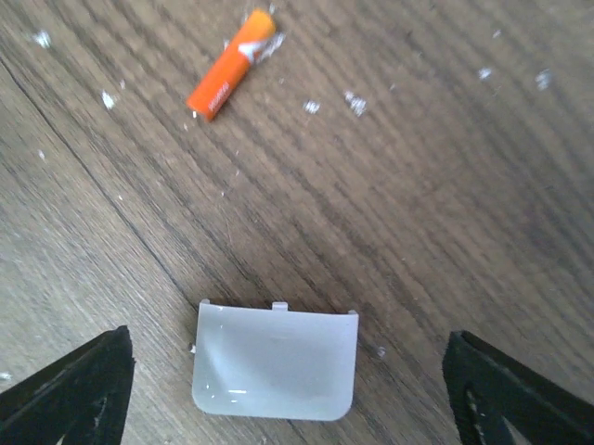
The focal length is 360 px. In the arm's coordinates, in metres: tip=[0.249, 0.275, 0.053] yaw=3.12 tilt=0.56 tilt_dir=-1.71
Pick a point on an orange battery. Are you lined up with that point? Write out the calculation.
Orange battery: at (227, 71)
Where the gripper would land: (296, 336)
Error right in the picture ≈ -0.024 m
Error up in the picture ≈ 0.090 m
Picture right, in the arm's axes = (cos(yaw), sin(yaw)) = (cos(3.12), sin(3.12)) = (-1.000, 0.022)
Picture up, in the arm's axes = (-sin(yaw), cos(yaw)) = (-0.022, -1.000)
Move = error right × picture right + error up × picture up = -0.024 × (-1.000, 0.022) + 0.090 × (-0.022, -1.000) = (0.022, -0.091) m
Target = tip + move = (0.249, 0.275) + (0.022, -0.091) = (0.271, 0.184) m
Distance to move = √(0.022² + (-0.091)²) = 0.094 m
Lined up (within 0.02 m)? 0.094 ≥ 0.02, so no
